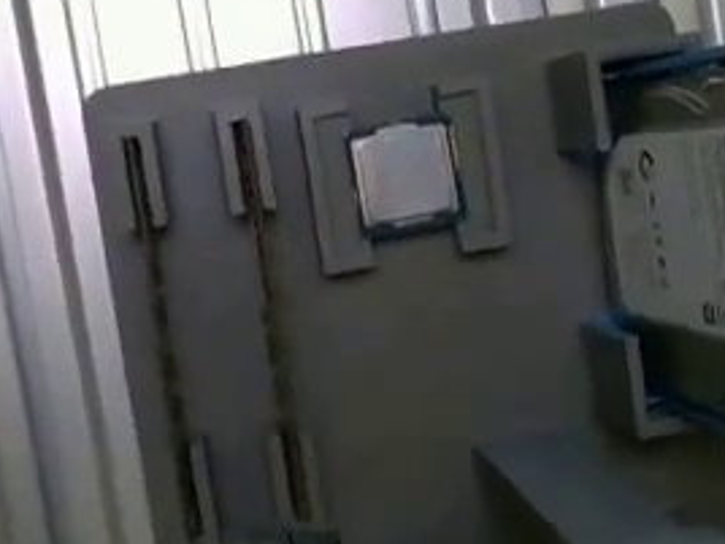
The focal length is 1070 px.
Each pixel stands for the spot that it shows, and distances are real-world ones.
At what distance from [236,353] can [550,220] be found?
0.386 feet

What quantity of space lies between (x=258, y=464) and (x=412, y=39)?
6.13 inches

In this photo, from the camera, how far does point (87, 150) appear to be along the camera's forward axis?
0.362 m

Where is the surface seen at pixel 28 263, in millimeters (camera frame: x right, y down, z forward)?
(-117, -3, 363)

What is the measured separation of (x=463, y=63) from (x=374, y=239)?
6.7 cm

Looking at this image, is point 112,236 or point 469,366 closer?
point 112,236

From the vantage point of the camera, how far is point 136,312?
36.2 cm

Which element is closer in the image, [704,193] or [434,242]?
[704,193]

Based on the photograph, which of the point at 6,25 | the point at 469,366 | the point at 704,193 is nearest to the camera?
the point at 704,193

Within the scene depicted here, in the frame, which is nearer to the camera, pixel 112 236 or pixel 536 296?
pixel 112 236

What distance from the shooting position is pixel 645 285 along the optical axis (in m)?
0.356

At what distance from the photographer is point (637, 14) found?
0.382m

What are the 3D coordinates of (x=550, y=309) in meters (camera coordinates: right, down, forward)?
(0.064, 0.013, 0.384)

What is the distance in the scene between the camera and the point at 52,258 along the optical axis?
36.5 cm

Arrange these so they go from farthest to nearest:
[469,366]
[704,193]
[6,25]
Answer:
[469,366], [6,25], [704,193]

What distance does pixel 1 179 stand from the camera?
360 mm

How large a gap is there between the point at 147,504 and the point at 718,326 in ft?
0.651

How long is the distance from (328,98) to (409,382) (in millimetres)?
102

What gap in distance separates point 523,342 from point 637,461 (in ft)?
0.197

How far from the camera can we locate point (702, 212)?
31.3cm

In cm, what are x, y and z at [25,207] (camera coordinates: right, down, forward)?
(-11.7, -2.3, 36.2)

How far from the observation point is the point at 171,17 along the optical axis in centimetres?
36.3

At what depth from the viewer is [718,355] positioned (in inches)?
12.52
